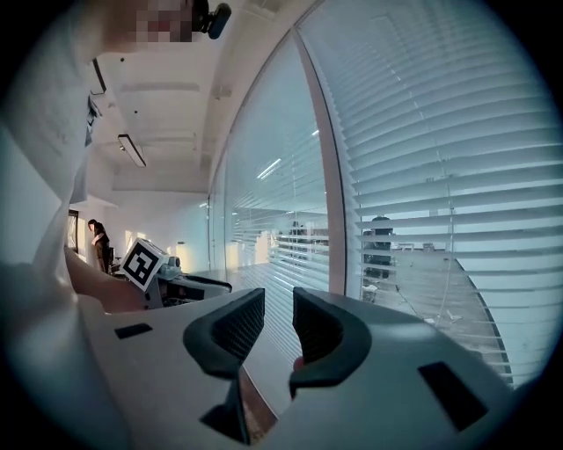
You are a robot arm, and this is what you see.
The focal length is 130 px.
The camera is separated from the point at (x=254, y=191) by 603 mm.
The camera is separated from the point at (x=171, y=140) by 2365 mm.
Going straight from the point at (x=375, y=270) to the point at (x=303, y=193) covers 227 mm.
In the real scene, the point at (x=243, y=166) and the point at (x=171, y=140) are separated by 3266 mm, point to point.
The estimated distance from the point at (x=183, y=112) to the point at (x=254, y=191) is 2770 mm.
